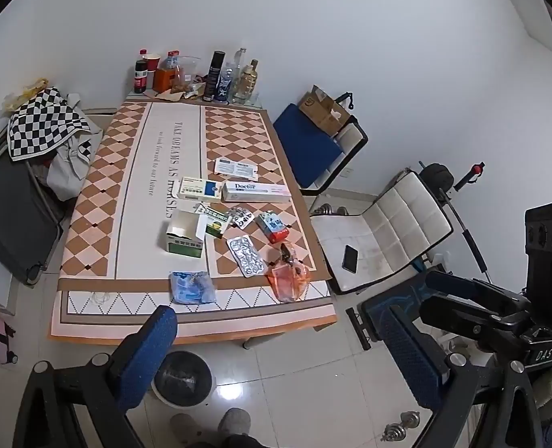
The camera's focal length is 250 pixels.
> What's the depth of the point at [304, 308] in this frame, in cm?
57.2 centimeters
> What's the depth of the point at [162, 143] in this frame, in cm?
74.2 centimeters
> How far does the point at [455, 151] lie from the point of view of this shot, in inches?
66.9 inches
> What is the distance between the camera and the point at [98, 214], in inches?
20.2 inches
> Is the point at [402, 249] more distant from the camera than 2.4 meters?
No
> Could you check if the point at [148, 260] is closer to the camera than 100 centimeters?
Yes
